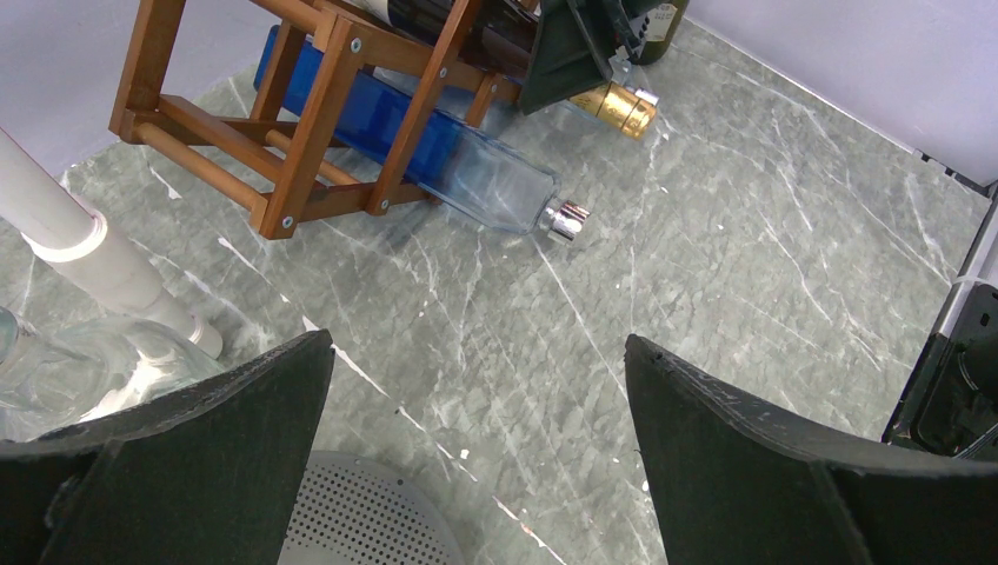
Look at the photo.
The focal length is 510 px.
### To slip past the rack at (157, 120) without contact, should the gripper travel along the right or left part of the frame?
right

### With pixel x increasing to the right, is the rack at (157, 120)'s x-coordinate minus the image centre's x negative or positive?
negative

